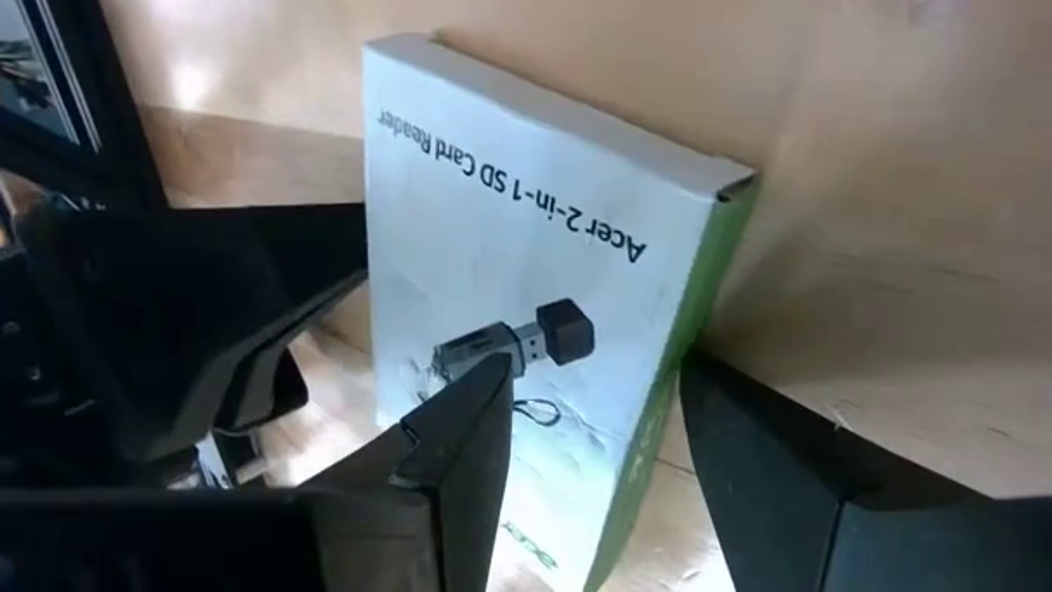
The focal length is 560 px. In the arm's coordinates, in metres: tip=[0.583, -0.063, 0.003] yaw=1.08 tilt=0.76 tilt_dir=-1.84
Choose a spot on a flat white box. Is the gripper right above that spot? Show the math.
Flat white box: pixel (519, 264)
Going straight down, the gripper lands at: (611, 382)
Offset right in the picture ≈ -0.011 m
Offset up in the picture ≈ 0.026 m
Picture right, in the arm's axes = (cos(yaw), sin(yaw)) = (cos(1.08), sin(1.08)) = (0.471, 0.882)
Picture up, in the arm's axes = (-sin(yaw), cos(yaw)) = (-0.882, 0.471)
Move = offset right × picture right + offset up × picture up = -0.011 × (0.471, 0.882) + 0.026 × (-0.882, 0.471) = (-0.028, 0.003) m
Goal = tip + move = (0.583, -0.063) + (-0.028, 0.003) = (0.555, -0.060) m
Length of the move = √((-0.028)² + 0.003²) = 0.028 m
Lined up (within 0.02 m)? 0.028 ≥ 0.02, so no
